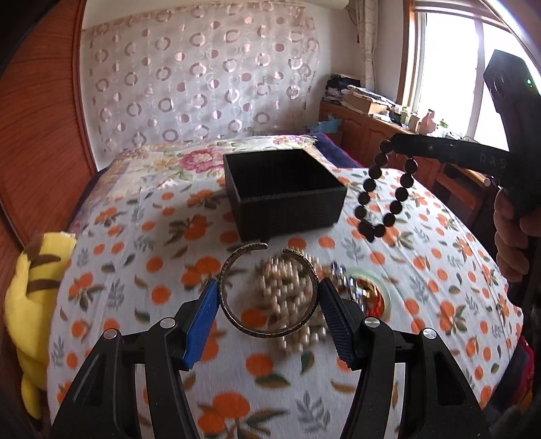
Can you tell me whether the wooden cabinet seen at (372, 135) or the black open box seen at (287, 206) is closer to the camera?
the black open box
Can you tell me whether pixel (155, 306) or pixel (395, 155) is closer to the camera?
pixel (155, 306)
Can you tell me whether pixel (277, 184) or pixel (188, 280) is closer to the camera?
pixel (188, 280)
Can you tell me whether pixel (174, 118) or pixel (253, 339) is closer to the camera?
pixel (253, 339)
